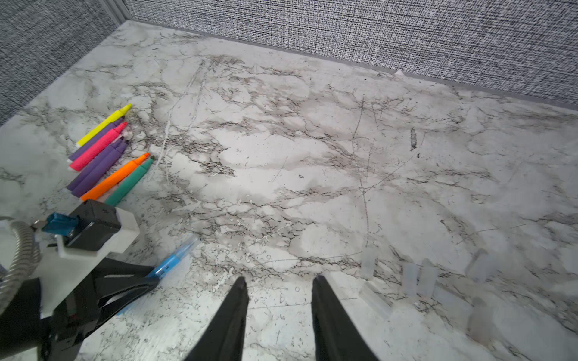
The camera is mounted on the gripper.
Input: In which lateral direction, left or right, does the green pen at column 125, row 186 sit relative to the gripper? Answer in JSON.
Output: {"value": "left"}
Input: Report the depth value at the green pen at column 125, row 186. In millimetres, please. Answer in JSON.
Output: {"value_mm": 338}
Input: Does the blue pen at column 171, row 261 appear on the left or right relative to the tool tip? Answer in JSON.
Output: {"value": "left"}
Input: In gripper-forward terms, how far away is the blue pen at column 171, row 261 from the tips (millimetres)? Answer in JSON.
Output: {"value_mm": 136}
